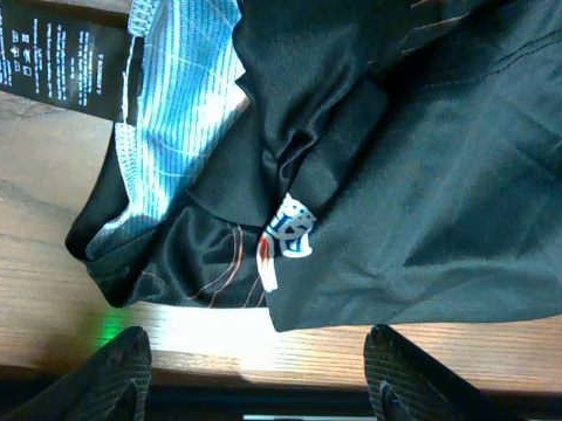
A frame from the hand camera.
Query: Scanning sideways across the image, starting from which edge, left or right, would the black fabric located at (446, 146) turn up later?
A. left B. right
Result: A
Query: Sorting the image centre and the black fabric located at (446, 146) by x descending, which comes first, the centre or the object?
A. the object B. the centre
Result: A
